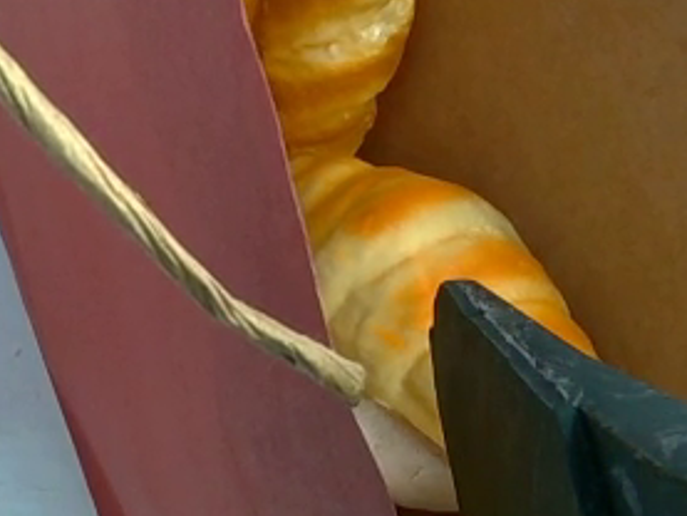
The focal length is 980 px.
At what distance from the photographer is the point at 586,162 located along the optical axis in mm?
291

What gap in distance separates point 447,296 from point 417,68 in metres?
0.208

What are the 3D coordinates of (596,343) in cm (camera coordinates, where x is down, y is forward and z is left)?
(2.4, 29.6, -7.3)

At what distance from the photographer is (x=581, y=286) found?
0.297m

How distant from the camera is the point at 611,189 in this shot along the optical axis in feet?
0.941

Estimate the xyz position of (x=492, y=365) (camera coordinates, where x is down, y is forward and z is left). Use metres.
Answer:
(0.012, 0.118, -0.017)

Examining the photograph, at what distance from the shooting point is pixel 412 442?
10.82 inches

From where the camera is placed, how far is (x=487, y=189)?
12.63 inches

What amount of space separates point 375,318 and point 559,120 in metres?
0.084

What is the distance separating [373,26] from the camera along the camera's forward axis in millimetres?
317

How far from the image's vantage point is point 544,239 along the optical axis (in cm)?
30.4

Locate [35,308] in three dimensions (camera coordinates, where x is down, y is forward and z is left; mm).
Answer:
(18, 336, 108)

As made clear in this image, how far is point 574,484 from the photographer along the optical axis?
9.1 centimetres

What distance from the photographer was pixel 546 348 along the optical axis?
0.115 metres
